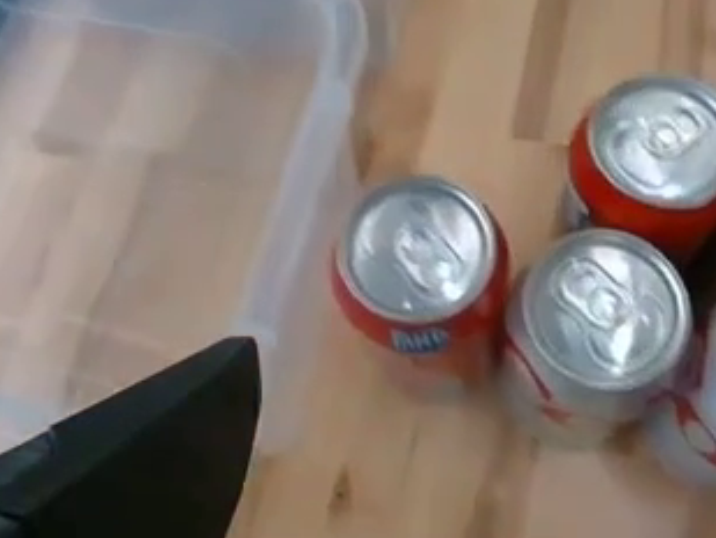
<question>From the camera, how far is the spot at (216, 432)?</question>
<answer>Approximately 9.3 cm.</answer>
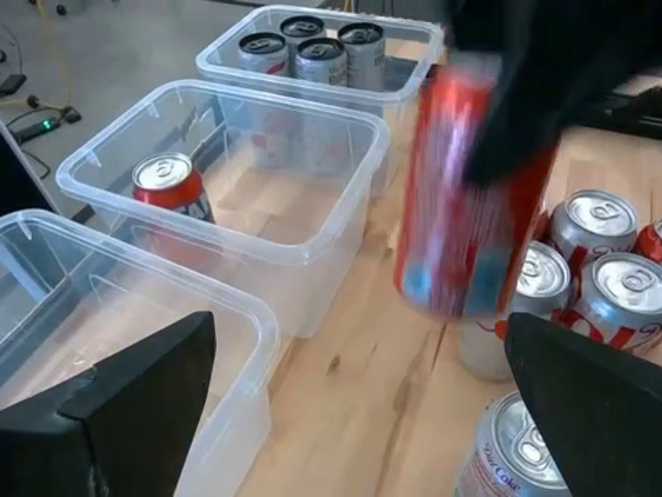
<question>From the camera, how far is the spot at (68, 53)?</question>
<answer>Approximately 289.2 cm.</answer>
